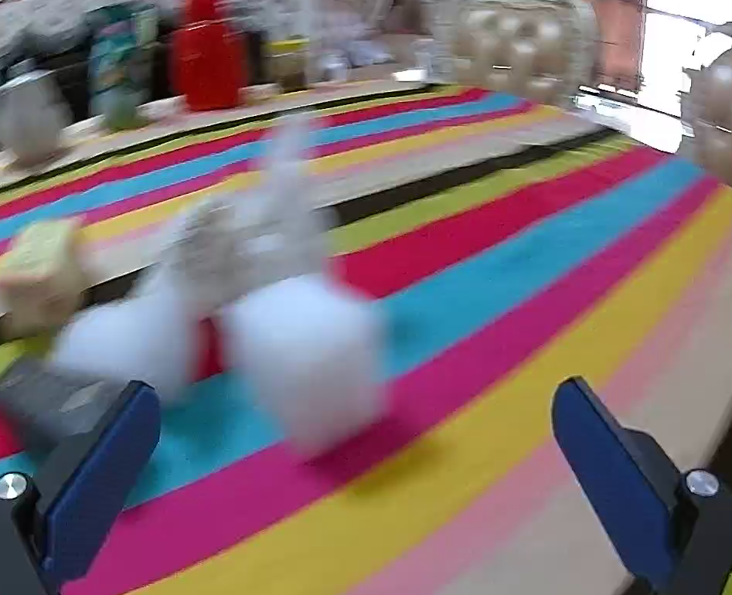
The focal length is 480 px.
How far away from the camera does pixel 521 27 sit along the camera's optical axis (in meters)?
1.18

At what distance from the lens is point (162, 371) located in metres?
0.23

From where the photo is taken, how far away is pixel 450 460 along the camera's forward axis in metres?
0.22

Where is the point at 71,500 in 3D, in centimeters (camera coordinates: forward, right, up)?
(6.8, -5.2, -3.8)

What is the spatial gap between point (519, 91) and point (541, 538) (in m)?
1.32

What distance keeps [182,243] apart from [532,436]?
21.7 centimetres

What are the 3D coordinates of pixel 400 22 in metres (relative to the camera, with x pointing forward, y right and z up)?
(3.627, 0.306, 2.363)

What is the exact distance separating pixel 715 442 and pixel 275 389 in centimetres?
24.3

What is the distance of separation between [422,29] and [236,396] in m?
4.39

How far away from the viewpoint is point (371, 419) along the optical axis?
9.44 inches

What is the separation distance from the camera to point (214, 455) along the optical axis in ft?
0.73

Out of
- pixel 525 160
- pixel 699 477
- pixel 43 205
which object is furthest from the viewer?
pixel 525 160

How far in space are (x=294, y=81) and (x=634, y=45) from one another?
490.2cm

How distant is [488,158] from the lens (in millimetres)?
583

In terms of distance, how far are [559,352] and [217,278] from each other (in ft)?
0.70

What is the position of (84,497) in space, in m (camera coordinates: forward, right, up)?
(0.072, -0.052, -0.039)

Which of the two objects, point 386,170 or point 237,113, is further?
point 237,113

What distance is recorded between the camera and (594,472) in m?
0.09

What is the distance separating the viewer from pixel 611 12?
4.03 m

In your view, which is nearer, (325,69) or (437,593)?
(437,593)

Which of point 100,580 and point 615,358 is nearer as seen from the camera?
point 100,580

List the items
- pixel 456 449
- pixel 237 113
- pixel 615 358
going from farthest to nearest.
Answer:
pixel 237 113, pixel 615 358, pixel 456 449

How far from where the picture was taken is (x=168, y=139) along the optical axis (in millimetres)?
672
